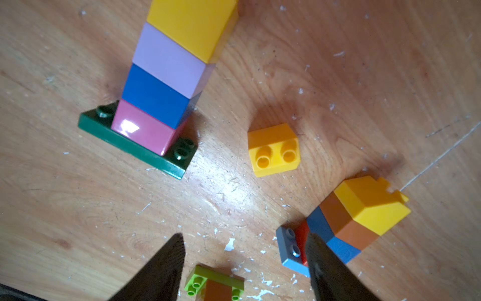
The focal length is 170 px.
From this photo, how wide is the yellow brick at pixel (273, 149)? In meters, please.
0.032 meters.
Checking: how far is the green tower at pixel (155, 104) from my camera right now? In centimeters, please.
9.2 centimeters.
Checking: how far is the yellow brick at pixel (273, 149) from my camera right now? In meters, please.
0.107 meters.
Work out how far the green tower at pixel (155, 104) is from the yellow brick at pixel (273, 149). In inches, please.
2.9 inches.
